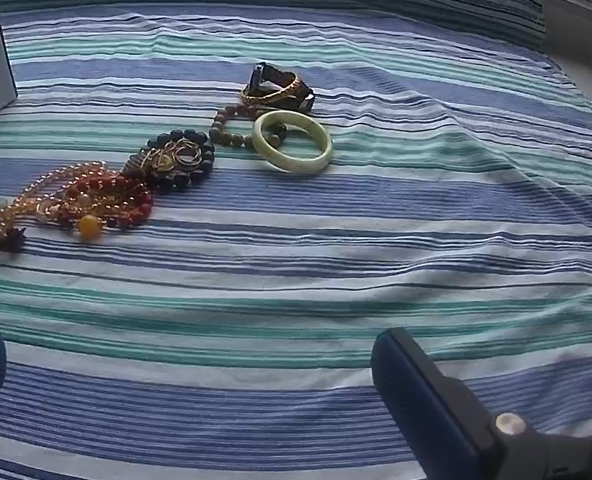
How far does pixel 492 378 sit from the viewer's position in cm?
28.5

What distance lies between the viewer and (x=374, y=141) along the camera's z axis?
0.44 metres

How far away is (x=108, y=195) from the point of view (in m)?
0.33

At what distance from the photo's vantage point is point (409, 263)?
34.2 centimetres

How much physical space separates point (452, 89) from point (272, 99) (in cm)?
26.8

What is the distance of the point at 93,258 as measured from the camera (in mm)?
300

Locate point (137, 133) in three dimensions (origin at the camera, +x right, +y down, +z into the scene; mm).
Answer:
(-151, -103, 400)

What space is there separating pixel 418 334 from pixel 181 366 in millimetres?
161

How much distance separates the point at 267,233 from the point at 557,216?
304mm

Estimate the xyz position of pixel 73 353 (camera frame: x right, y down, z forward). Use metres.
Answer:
(-0.137, 0.076, 0.250)

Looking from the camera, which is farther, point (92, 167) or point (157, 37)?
point (157, 37)

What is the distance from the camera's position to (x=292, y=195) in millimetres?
371

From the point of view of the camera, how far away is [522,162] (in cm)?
46.0

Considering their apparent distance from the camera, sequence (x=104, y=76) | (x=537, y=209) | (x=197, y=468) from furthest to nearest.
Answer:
(x=104, y=76), (x=537, y=209), (x=197, y=468)

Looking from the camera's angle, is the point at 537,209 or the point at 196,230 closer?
the point at 196,230

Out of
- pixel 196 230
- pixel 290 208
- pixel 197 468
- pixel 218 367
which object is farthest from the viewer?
pixel 290 208

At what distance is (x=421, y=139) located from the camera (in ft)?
1.48

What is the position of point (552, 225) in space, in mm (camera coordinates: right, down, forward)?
(263, -7, 395)

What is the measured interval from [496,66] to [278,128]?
0.44 meters

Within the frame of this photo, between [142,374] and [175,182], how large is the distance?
6.64 inches

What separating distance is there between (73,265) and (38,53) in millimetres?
381

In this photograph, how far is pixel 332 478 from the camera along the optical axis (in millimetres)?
230

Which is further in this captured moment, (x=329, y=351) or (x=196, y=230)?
(x=196, y=230)
